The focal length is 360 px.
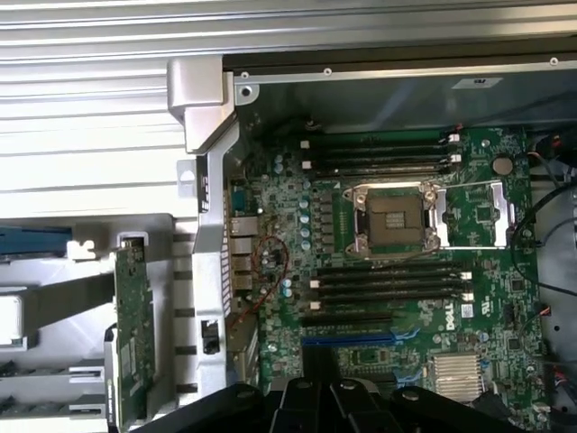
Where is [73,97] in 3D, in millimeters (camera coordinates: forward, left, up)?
(391, 239, 137)

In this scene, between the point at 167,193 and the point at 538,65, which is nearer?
the point at 538,65

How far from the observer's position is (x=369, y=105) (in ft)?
0.939

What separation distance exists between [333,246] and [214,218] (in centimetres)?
16.2

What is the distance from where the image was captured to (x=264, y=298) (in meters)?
0.355

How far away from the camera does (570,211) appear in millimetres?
363

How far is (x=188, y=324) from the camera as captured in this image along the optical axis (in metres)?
0.379

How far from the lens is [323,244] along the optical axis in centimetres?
36.0

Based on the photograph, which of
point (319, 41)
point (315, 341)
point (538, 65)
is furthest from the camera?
point (319, 41)

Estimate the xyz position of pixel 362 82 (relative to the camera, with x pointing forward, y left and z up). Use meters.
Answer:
(0.223, -0.047, 0.087)

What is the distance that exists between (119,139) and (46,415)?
0.294m

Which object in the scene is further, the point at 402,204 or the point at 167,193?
the point at 167,193

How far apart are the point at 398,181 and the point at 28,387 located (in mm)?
437

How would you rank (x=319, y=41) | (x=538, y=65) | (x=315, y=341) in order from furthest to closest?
(x=319, y=41), (x=315, y=341), (x=538, y=65)

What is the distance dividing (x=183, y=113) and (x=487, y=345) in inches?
14.03

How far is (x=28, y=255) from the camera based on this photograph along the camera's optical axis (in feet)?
0.960

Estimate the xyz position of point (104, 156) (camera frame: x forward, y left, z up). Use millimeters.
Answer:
(389, 203, 71)

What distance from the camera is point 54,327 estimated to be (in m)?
0.366

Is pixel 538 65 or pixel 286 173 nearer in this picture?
pixel 538 65

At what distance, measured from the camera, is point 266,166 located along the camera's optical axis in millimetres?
365

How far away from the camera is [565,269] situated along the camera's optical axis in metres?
0.360

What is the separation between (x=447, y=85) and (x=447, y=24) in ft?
0.645

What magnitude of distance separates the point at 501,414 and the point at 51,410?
42.5 centimetres
